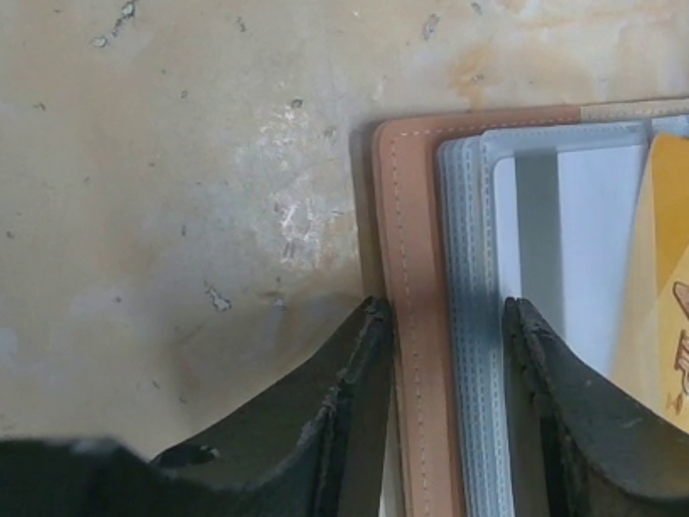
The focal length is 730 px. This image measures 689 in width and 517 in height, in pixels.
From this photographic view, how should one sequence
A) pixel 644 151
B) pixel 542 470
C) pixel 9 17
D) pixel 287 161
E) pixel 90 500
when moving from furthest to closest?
1. pixel 644 151
2. pixel 287 161
3. pixel 9 17
4. pixel 542 470
5. pixel 90 500

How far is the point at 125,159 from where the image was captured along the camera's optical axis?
131 millimetres

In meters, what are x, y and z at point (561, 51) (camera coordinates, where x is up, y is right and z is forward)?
(0.050, 0.052, 0.168)

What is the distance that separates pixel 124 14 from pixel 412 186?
2.40 inches

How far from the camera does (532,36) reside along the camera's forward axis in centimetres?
16.4

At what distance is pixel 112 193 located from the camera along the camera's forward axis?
0.431ft

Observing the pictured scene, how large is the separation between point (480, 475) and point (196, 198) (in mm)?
81

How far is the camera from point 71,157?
0.13m

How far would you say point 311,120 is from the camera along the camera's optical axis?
0.14m

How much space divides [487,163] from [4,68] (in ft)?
0.28

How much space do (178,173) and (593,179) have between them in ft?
0.29

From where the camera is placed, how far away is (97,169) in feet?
0.43

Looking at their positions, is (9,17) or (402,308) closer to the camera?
(9,17)

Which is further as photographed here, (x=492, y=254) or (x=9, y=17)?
(x=492, y=254)

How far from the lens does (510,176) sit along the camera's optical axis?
145mm

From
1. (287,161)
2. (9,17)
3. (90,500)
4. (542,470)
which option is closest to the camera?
(90,500)

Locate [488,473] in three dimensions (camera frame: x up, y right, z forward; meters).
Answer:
(-0.045, 0.031, 0.153)

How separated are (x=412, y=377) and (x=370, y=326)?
3.0cm

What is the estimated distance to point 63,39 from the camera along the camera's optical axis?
0.412 ft

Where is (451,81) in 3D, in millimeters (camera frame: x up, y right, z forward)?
(39, 24, 156)

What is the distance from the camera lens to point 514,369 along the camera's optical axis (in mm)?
129

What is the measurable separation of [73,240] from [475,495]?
0.10m
